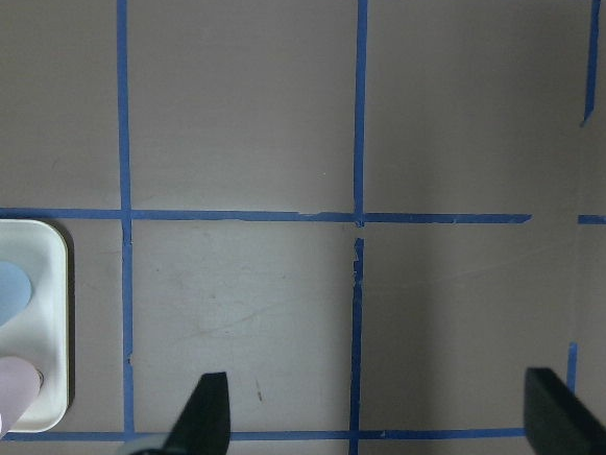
How far off is the light blue cup from the hand's fingertips? Tell me briefly. Answer: The separation between the fingertips and the light blue cup measures 17.7 inches.
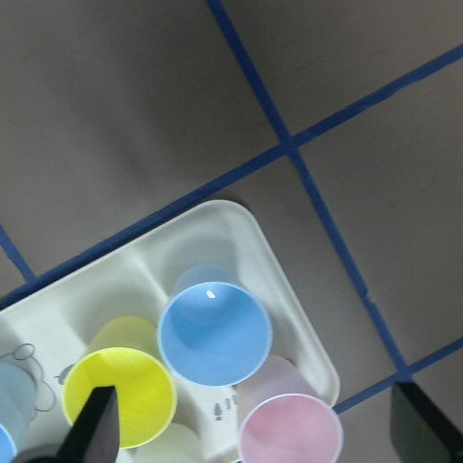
How far off is the yellow cup from the hand's fingertips? Tell me briefly. Answer: The separation between the fingertips and the yellow cup measures 9.4 inches.
